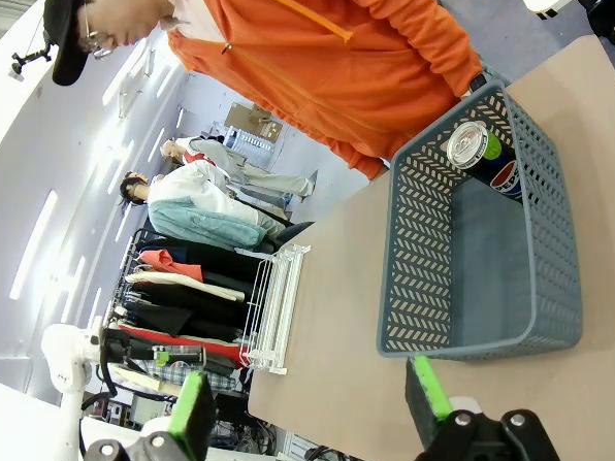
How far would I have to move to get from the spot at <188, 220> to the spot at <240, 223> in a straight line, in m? About 0.243 m apart.
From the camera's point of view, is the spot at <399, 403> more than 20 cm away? yes
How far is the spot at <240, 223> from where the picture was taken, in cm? Its depth is about 170.4 cm.
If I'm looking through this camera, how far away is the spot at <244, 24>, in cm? Looks like 53.8 cm.
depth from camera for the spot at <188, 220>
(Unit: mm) The depth is 1625 mm.
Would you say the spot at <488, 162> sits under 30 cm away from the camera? no
